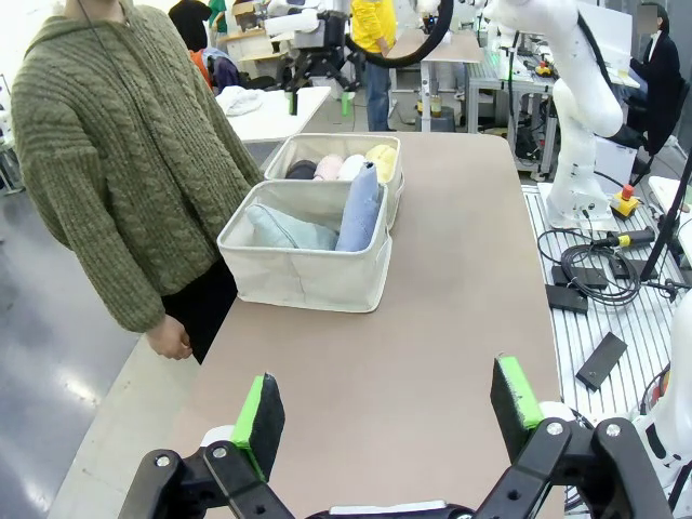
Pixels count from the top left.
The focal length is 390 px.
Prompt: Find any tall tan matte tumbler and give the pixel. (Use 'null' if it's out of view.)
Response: null

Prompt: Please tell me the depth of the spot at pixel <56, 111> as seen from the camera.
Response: Approximately 43.3 centimetres

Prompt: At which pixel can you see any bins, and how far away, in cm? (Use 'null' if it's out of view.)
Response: <302, 276>, 68.1 centimetres

